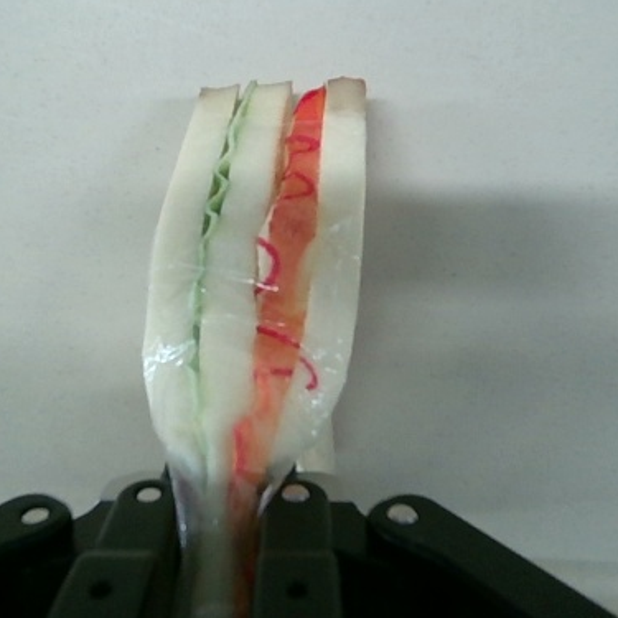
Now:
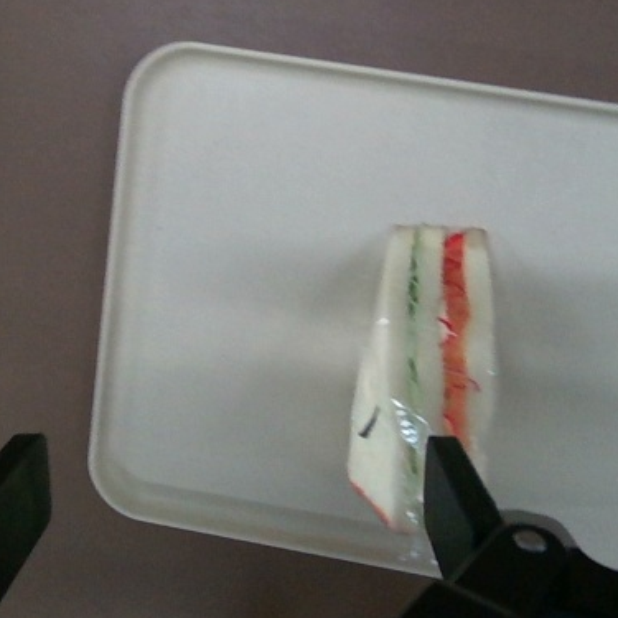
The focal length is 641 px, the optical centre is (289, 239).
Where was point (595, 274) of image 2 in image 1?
[548, 135]
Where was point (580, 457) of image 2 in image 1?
[544, 423]
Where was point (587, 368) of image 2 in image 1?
[545, 287]
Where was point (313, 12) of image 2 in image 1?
out of view
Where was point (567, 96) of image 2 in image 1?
out of view
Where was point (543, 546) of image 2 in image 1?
on the gripper
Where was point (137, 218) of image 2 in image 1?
out of view
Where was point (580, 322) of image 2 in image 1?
[530, 215]
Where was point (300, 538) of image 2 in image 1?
hidden
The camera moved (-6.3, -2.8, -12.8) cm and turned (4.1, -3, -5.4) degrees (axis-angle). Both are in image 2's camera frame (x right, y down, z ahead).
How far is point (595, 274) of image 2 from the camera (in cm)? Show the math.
In image 1: (548, 135)
Lens distortion: small
Corrected for the turn = (548, 135) rotated by (-4.1, 3, 5.4) degrees = (592, 206)
Shift in y = 206 - 274 = -68 px
Pixels from centre = 206 - 239 = -33 px
Depth = (focal length * move down - pixels from centre * move ahead) / shift = (641 * (-2.8) - (-33) * (-12.8)) / (-68) = (-1794.8 - 422.4) / (-68) = -2217.2 / (-68) = 32.6 cm
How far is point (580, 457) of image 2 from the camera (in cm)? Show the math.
In image 1: (544, 423)
Lens distortion: small
Corrected for the turn = (544, 423) rotated by (-4.1, 3, 5.4) degrees = (569, 505)
Shift in y = 505 - 457 = 48 px
Pixels from centre = 505 - 239 = 266 px
Depth = (focal length * move down - pixels from centre * move ahead) / shift = (641 * (-2.8) - 266 * (-12.8)) / 48 = (-1794.8 - (-3404.8)) / 48 = 1610 / 48 = 33.5 cm
